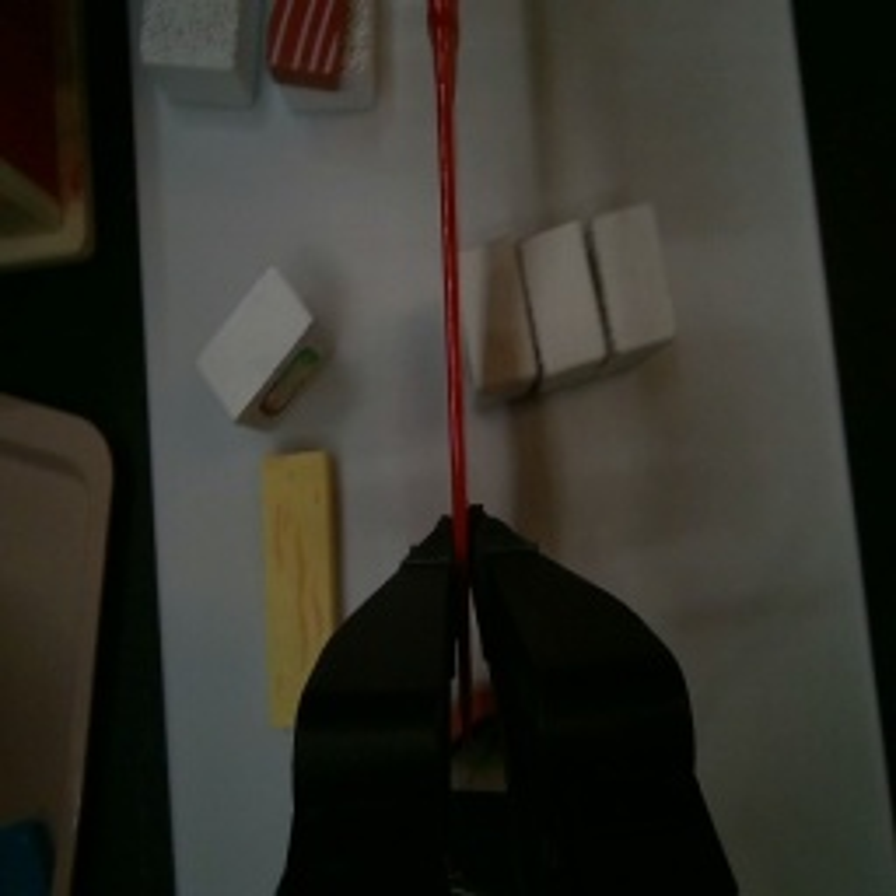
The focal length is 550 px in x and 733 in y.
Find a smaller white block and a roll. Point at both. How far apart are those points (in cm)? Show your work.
Smaller white block: pixel (260, 355), depth ≈ 18.9 cm
Roll: pixel (561, 313), depth ≈ 18.2 cm
Gap in the image plane ≈ 10.3 cm
Depth gap = 18.9 - 18.2 = 0.7 cm
Total distance = sqrt(gap in the image plane^2 + depth gap^2) = sqrt(10.3^2 + 0.7^2) = 10.3 cm
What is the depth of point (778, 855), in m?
0.21
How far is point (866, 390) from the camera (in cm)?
22.2
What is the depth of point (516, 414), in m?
0.22
